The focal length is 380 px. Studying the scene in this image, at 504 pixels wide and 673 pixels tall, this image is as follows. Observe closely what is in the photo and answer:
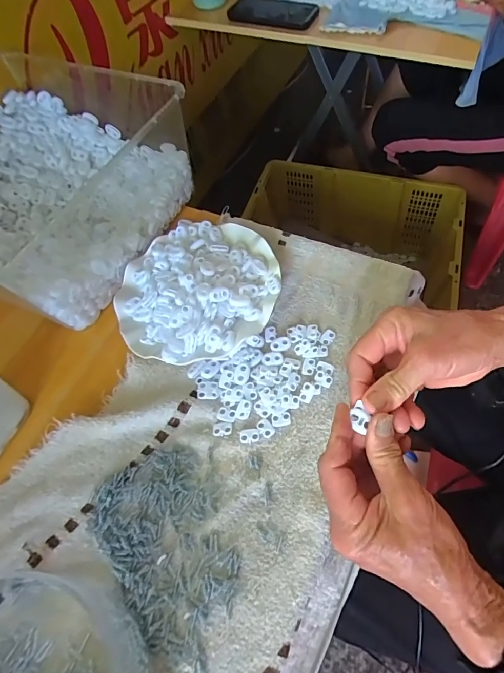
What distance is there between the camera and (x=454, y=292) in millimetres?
710

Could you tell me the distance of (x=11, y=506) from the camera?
39.6cm

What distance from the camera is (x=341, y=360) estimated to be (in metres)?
0.399

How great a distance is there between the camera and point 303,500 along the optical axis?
1.147 feet

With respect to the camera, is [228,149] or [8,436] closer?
[8,436]

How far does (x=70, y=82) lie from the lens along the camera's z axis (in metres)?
0.580

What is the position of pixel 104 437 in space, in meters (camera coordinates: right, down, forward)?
(-0.138, 0.093, 0.408)

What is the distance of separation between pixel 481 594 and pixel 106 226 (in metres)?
0.536

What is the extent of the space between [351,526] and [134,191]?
48.0 cm

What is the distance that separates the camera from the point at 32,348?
18.11 inches

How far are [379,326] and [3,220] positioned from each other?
1.594 feet

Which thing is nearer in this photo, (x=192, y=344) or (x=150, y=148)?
(x=192, y=344)

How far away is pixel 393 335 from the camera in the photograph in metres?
0.289

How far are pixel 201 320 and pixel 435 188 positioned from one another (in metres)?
0.708

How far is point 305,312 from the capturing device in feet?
1.408

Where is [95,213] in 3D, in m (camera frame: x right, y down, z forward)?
(-0.210, -0.174, 0.546)

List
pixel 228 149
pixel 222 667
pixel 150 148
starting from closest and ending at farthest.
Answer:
pixel 222 667 < pixel 150 148 < pixel 228 149

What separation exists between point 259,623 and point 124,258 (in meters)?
0.378

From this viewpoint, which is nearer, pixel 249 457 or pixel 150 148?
pixel 249 457

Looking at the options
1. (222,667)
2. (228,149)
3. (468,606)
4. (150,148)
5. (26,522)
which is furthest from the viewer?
(228,149)

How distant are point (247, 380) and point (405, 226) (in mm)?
751

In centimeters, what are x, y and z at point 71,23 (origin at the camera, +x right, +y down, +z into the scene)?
(-27.0, -47.8, 57.6)

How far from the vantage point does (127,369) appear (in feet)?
1.427
